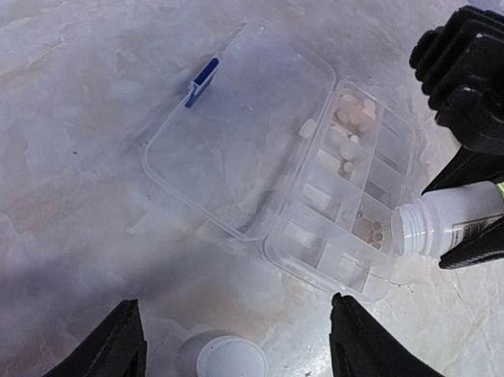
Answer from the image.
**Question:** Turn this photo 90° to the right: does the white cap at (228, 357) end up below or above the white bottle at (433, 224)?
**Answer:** Above.

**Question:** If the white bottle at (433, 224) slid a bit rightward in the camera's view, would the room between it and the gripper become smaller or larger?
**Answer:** Larger.

